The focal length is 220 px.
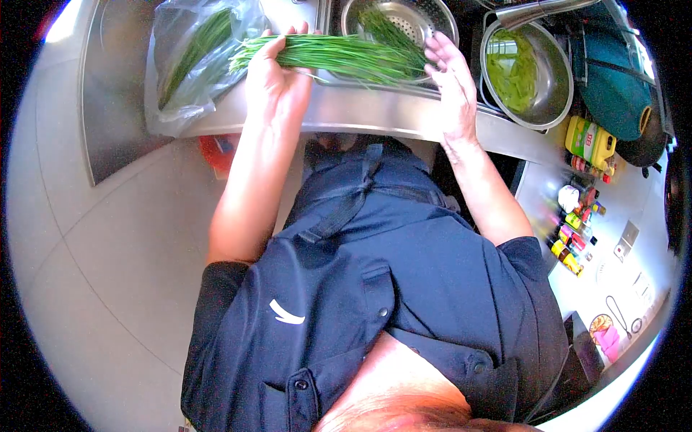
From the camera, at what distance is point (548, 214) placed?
0.710 meters

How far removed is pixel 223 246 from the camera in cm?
27.7

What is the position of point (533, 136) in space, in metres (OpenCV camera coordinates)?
(0.580, -0.204, 0.468)

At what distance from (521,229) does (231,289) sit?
422 mm

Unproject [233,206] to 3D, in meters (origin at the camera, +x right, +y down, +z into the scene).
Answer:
(-0.143, 0.005, 0.259)

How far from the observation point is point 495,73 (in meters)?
0.440

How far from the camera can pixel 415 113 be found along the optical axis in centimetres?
57.8

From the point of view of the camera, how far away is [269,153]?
240 millimetres

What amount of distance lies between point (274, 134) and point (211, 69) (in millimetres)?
258

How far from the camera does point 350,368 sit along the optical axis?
0.137 m

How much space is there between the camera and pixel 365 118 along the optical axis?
2.197 feet

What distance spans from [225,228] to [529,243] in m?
0.448

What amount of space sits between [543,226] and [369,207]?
3.450 ft

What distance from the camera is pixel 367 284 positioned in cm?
20.2

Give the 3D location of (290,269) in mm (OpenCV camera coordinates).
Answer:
(-52, 65, 205)

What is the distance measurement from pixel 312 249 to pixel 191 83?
391mm

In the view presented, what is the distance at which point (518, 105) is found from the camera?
0.471 meters
